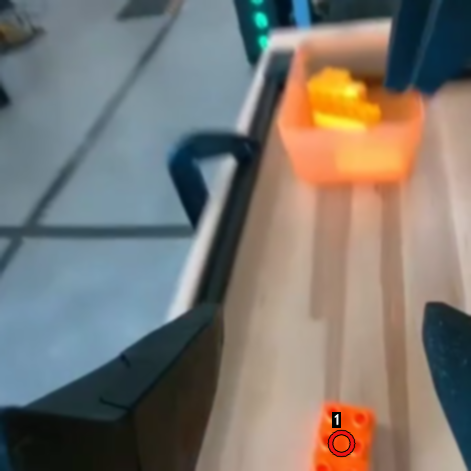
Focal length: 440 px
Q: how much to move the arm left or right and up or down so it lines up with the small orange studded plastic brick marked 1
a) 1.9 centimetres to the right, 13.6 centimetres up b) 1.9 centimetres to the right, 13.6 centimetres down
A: b
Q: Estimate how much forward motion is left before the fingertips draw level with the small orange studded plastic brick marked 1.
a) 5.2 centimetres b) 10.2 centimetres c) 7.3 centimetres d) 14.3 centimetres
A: b
